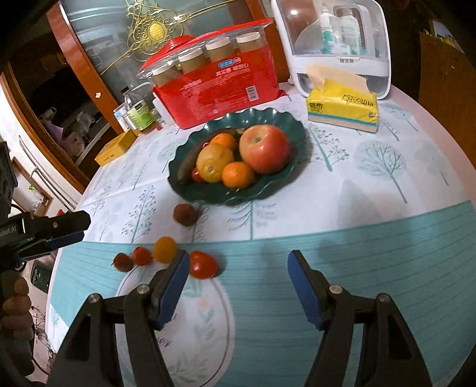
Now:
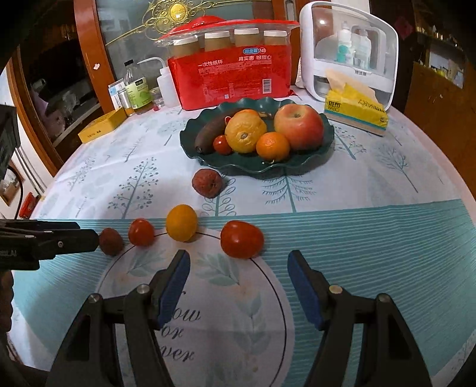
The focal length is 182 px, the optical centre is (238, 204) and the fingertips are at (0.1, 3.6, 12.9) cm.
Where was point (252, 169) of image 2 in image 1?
[217, 201]
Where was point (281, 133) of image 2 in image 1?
[243, 161]
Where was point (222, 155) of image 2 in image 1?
[199, 185]
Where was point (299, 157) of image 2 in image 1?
[266, 179]
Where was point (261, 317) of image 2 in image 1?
[212, 323]
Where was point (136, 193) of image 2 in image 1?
[140, 221]
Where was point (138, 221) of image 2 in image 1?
[139, 248]
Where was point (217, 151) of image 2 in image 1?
[196, 181]
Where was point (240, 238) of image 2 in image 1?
[199, 266]
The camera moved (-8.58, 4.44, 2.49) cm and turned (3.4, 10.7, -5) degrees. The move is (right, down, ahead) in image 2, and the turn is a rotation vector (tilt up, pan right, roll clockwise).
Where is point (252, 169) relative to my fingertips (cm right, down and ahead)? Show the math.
Match in image 1: (217, 201)
Lens distortion: small
Without the rotation = (217, 201) rotated by (-3.4, -10.7, 5) degrees = (181, 208)
Shift in x = 181 − 252 = -71 px
Pixels from centre = 181 − 238 = -57 px
Depth = (focal length × move right − pixels from centre × move ahead) ÷ shift = (182 × (-8.58) − (-57) × 2.49) ÷ (-71) = (-1561.56 − (-141.93)) ÷ (-71) = -1419.63 ÷ (-71) = 20.0 cm
Right of the camera = (x − centre x) × depth ÷ focal length = (252 − 238) × 20.0 ÷ 182 = 1.5 cm
Down from the camera = (y − centre y) × depth ÷ focal length = (169 − 204) × 20.0 ÷ 182 = -3.8 cm
Offset = (right, down, depth) − fingertips = (1.5, -3.8, 20.0) − (0.1, 3.6, 12.9) = (1.4, -7.4, 7.1) cm
Between the fingers? no
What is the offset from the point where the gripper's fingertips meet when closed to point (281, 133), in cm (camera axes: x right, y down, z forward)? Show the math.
Match in image 1: (243, 161)
Lens distortion: small
Without the rotation = (243, 161) rotated by (-3.4, -10.7, 5) degrees = (212, 171)
Shift in x = 212 − 281 = -69 px
Pixels from centre = 212 − 238 = -26 px
Depth = (focal length × move right − pixels from centre × move ahead) ÷ shift = (182 × (-8.58) − (-26) × 2.49) ÷ (-69) = (-1561.56 − (-64.74)) ÷ (-69) = -1496.82 ÷ (-69) = 21.7 cm
Right of the camera ≈ 5.5 cm
Down from the camera ≈ -9.2 cm
Offset = (right, down, depth) − fingertips = (5.5, -9.2, 21.7) − (0.1, 3.6, 12.9) = (5.4, -12.8, 8.8) cm
Between the fingers? no
